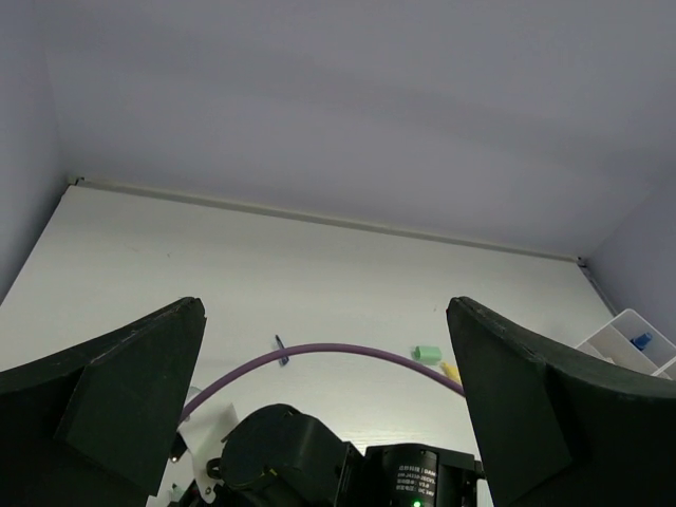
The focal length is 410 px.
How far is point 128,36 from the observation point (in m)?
0.592

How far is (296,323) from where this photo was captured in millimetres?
633

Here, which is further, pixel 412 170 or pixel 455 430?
pixel 412 170

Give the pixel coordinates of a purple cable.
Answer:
[317, 350]

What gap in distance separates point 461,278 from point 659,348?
33.9cm

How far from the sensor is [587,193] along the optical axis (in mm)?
906

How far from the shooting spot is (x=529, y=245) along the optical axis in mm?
1007

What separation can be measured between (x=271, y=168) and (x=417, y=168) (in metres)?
0.282

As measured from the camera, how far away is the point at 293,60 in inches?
25.24

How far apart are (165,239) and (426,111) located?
0.497 metres

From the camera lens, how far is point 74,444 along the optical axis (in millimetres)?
80

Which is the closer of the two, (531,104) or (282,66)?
(282,66)

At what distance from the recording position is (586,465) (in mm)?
68

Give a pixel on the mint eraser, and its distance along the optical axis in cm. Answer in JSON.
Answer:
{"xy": [428, 352], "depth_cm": 65.3}

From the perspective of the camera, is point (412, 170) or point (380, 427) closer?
point (380, 427)

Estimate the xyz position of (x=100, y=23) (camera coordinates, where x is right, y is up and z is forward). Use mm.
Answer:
(-340, 334, 578)

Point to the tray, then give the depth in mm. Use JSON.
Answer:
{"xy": [618, 337], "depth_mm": 669}

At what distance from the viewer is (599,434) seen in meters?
0.064

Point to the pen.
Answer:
(283, 360)

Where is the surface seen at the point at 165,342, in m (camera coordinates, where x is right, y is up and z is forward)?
(-0.051, -0.024, 0.120)

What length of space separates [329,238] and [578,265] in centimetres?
68.0
